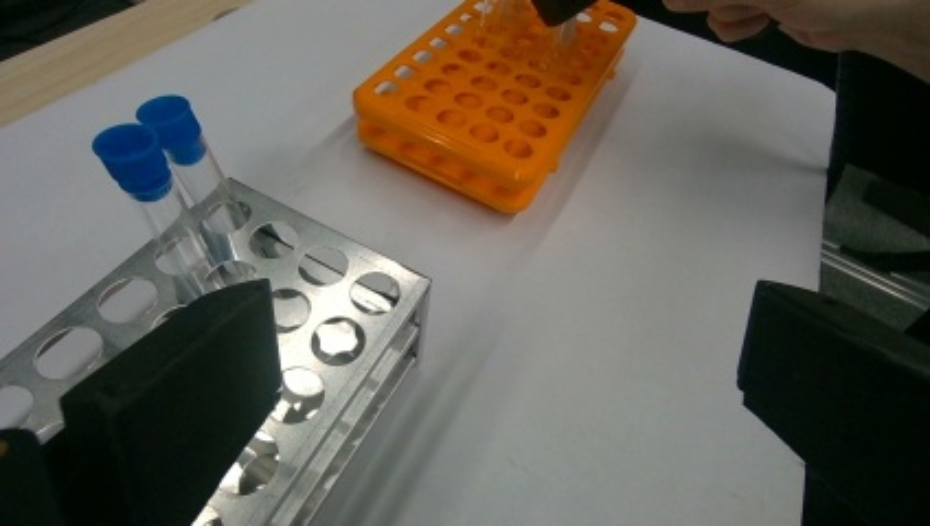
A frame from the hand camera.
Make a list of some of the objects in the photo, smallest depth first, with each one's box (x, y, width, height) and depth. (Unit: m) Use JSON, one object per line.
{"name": "clear test tube", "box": [92, 125, 130, 177], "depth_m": 0.137}
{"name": "clear test tube", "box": [136, 94, 110, 141], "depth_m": 0.152}
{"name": "silver metal test tube rack", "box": [0, 180, 430, 346], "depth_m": 0.173}
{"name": "orange plastic test tube rack", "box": [353, 0, 283, 213], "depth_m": 0.298}

